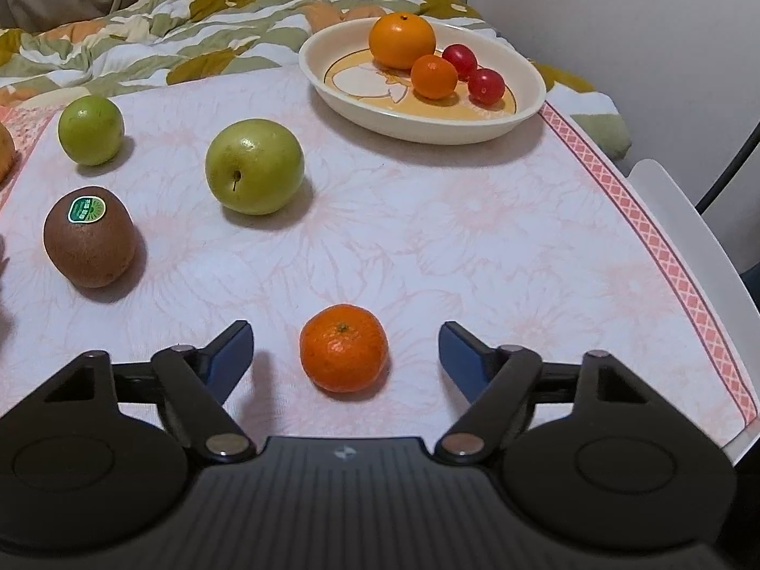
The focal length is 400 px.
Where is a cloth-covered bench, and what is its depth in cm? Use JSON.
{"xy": [446, 235], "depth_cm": 22.2}
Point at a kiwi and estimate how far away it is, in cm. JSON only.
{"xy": [89, 236], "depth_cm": 17.1}
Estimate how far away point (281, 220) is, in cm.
22.6
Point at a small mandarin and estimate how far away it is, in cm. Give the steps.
Location: (342, 346)
Edges: (300, 352), (388, 347)
Size in the image = √((388 - 300)² + (352 - 347)²) = 88 px
Physical size ≈ 3.3 cm
Depth = focal length · physical size / size in the image = 400 · 3.3 / 88 = 15.0 cm
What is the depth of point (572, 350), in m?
0.17
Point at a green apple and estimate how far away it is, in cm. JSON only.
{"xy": [254, 165], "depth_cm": 19.8}
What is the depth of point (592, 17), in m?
0.70
